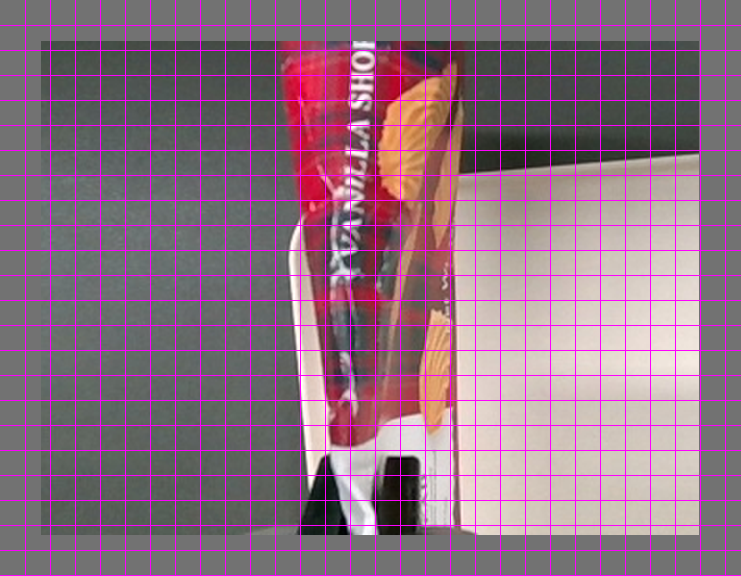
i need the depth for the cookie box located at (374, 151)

12.9cm.

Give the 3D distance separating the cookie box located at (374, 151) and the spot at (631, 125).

25.1cm.

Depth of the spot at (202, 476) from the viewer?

35.4cm.

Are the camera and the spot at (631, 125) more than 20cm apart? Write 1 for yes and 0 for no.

1

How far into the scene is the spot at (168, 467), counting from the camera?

35.5cm.

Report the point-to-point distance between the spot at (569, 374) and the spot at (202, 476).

18.0cm.

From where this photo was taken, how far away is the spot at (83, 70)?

35.4cm.

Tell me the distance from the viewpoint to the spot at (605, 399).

34.4cm.

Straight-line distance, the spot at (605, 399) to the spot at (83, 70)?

29.4cm.

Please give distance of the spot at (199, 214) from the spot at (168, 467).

12.0cm.

